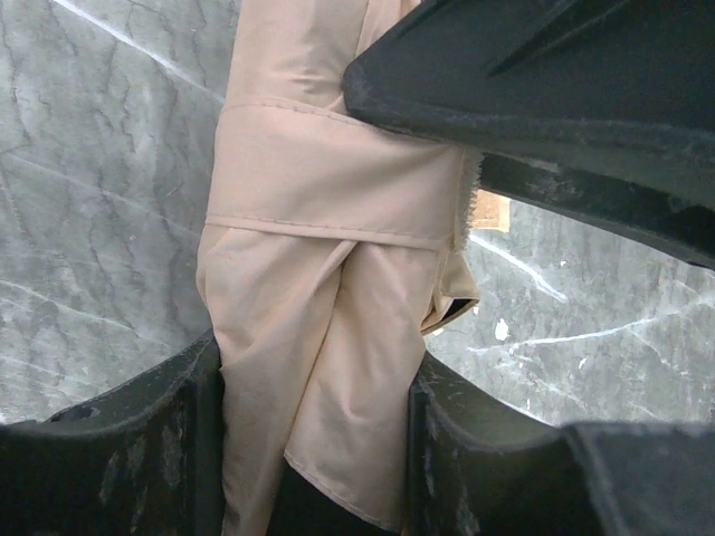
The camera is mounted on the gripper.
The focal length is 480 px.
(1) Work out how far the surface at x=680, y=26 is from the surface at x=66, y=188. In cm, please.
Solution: approx 13.1 cm
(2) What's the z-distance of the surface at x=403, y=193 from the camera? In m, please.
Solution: The camera is 0.093 m from the surface at x=403, y=193.
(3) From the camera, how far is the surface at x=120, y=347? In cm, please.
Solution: Looks like 13.1 cm.
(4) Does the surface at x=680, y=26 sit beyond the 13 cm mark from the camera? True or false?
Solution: False.
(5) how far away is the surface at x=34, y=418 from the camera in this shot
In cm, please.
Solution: Close to 12.5 cm.
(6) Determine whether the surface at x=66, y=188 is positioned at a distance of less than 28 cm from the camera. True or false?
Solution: True.
